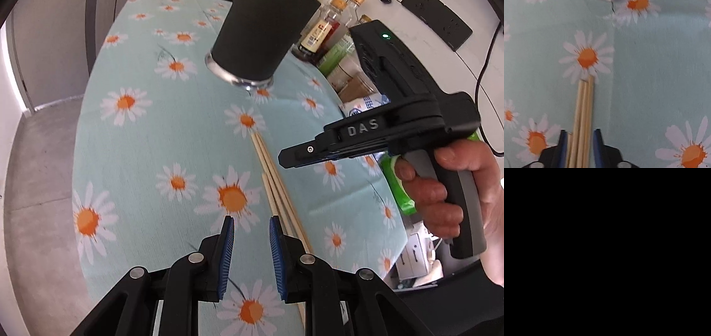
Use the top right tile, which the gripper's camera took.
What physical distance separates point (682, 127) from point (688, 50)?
6.6 centimetres

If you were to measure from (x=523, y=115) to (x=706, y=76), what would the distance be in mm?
192

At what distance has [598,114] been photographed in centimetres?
14.8

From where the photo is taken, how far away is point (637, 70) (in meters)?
0.144

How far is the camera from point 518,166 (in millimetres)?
162

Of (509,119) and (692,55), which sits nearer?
(692,55)

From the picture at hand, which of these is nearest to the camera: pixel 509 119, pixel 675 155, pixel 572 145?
pixel 675 155

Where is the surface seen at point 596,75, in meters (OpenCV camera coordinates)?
(-0.010, -0.008, 0.153)

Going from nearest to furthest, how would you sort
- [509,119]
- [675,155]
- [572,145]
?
[675,155]
[572,145]
[509,119]

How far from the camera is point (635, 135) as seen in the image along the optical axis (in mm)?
138

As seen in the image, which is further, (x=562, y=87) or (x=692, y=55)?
(x=562, y=87)

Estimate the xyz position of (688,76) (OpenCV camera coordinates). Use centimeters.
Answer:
(7.1, -0.7, 13.3)

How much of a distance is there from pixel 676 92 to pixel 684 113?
19 millimetres

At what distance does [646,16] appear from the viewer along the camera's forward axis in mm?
147

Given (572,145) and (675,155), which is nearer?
(675,155)

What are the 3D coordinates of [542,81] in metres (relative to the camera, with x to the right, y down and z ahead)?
(-0.068, -0.003, 0.166)

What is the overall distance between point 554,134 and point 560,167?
84 mm

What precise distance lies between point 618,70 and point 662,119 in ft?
0.186

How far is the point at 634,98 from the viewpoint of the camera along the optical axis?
142 millimetres

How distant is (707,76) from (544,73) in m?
0.160

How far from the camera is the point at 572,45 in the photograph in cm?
16.3

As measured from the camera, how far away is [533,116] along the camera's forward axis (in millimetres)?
164

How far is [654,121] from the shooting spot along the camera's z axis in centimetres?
13.6
